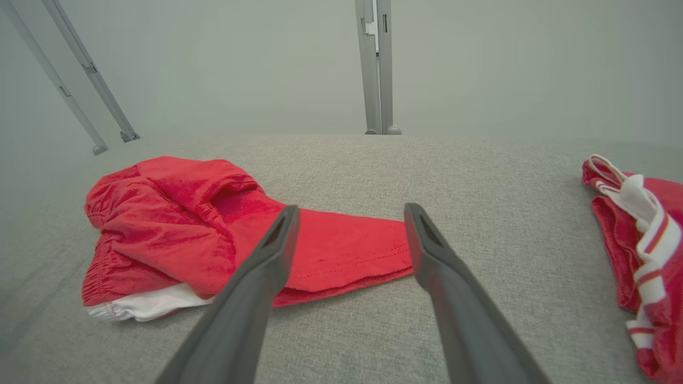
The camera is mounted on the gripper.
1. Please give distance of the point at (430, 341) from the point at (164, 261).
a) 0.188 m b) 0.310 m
a
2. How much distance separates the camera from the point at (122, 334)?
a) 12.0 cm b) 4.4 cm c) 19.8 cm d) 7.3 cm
c
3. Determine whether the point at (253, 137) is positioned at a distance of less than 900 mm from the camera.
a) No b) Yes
b
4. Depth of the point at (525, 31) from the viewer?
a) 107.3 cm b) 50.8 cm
b
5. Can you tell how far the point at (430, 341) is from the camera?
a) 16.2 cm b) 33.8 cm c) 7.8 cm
a
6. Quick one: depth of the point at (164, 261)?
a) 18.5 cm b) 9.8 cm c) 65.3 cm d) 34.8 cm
a
